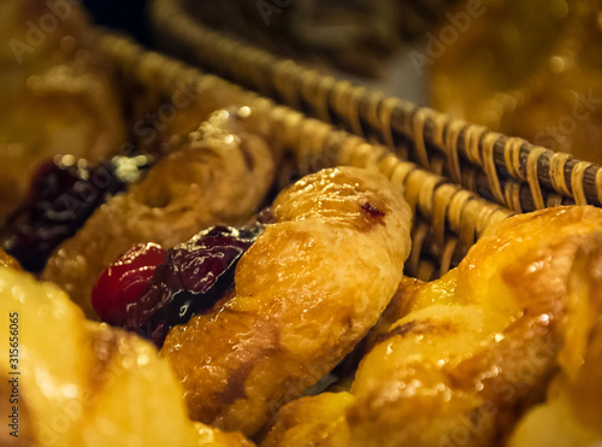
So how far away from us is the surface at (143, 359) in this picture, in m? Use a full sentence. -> The z-distance from the camera to the surface at (143, 359) is 0.248 m.
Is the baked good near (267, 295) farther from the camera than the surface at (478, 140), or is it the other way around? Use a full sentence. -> Between the surface at (478, 140) and the baked good near (267, 295), the one that lies farther from the camera is the surface at (478, 140).
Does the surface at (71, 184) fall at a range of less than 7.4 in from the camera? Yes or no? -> No
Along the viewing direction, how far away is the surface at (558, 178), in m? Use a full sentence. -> Looking through the camera, the surface at (558, 178) is about 0.303 m away.
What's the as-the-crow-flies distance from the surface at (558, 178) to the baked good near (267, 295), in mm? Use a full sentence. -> Going straight from the surface at (558, 178) to the baked good near (267, 295) covers 106 mm.
